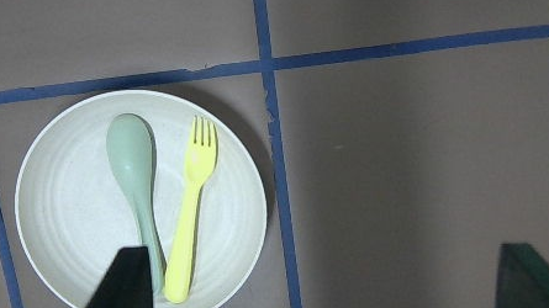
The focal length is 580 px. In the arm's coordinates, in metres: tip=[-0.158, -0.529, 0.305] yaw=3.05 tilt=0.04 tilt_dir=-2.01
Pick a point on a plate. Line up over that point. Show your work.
Plate: at (61, 220)
Spot straight below the gripper: (300, 103)
Error right in the picture ≈ -0.197 m
Error up in the picture ≈ -0.093 m
Picture right, in the arm's axes = (cos(yaw), sin(yaw)) = (cos(3.05), sin(3.05)) = (-0.996, 0.091)
Picture up, in the arm's axes = (-sin(yaw), cos(yaw)) = (-0.091, -0.996)
Move = error right · picture right + error up · picture up = -0.197 · (-0.996, 0.091) + (-0.093) · (-0.091, -0.996) = (0.205, 0.075) m
Target = tip + move = (-0.158, -0.529) + (0.205, 0.075) = (0.047, -0.454) m
Distance to move = √(0.205² + 0.075²) = 0.218 m
Lined up to begin with (within 0.02 m)? 0.218 ≥ 0.02, so no
